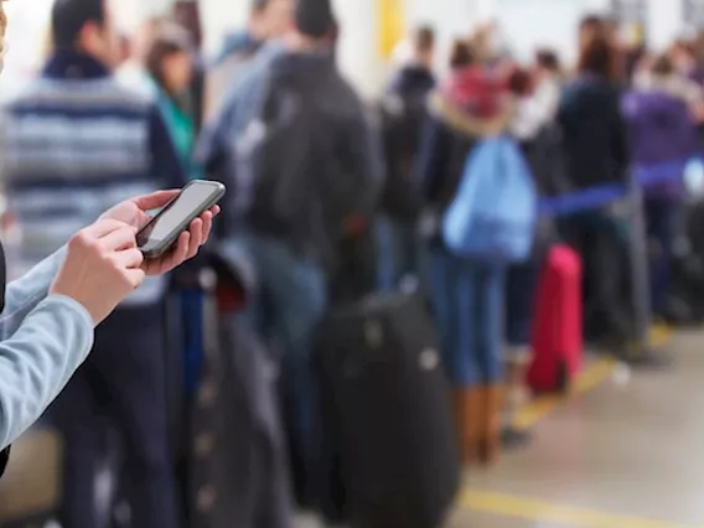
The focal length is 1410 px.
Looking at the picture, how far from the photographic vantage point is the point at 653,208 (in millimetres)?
8288

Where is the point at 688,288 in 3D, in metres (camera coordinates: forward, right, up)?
(8.64, 2.06, -0.15)

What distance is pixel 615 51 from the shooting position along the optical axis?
292 inches

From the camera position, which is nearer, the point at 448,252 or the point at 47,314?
the point at 47,314

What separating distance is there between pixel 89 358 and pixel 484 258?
7.78 feet

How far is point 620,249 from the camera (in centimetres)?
771

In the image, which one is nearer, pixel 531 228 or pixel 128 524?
pixel 128 524

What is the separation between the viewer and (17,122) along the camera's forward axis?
3.59 metres

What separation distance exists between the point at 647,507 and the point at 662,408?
1.52 meters

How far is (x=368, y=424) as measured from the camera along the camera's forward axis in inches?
181

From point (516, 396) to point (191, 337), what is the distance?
3374mm

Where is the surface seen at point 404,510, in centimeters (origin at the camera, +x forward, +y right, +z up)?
(463, 17, -80)

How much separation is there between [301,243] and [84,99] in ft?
4.10

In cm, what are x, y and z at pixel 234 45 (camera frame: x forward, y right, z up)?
(649, -54, 101)

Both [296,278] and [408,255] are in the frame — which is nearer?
[296,278]

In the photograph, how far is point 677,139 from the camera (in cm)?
808

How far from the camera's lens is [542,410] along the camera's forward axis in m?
6.64

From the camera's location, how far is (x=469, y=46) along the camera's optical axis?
6.01 m

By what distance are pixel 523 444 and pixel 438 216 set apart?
1.08 metres

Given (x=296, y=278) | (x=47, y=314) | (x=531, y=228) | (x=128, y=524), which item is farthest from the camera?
(x=531, y=228)

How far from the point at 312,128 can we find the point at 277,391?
94cm

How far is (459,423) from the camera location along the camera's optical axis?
5.73 metres

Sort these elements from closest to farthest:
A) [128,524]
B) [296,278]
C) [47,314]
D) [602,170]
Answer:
[47,314] < [128,524] < [296,278] < [602,170]
